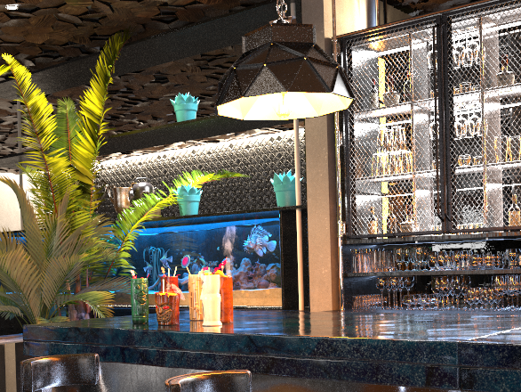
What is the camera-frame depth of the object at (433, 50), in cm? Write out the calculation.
Edge pixels: (432, 36), (433, 69)
Actual size across the view ≈ 23.0 cm
Apparent size = √((433 - 432)² + (69 - 36)²) = 33 px
Focal length ≈ 790 px
Depth = focal length · actual size / apparent size = 790 · 23.0 / 33 = 550.6 cm
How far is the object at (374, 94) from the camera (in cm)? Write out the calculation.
Edge pixels: (373, 78), (375, 109)
Actual size across the view ≈ 23.5 cm
Apparent size = √((375 - 373)² + (109 - 78)²) = 31 px
Depth = focal length · actual size / apparent size = 790 · 23.5 / 31 = 598.9 cm
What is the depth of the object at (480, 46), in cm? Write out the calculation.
Edge pixels: (480, 27), (480, 63)
Actual size across the view ≈ 24.9 cm
Apparent size = 63 - 27 = 36 px
Depth = focal length · actual size / apparent size = 790 · 24.9 / 36 = 546.4 cm
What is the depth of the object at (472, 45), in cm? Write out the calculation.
Edge pixels: (473, 31), (471, 64)
Actual size across the view ≈ 22.2 cm
Apparent size = √((473 - 471)² + (64 - 31)²) = 33 px
Depth = focal length · actual size / apparent size = 790 · 22.2 / 33 = 531.5 cm
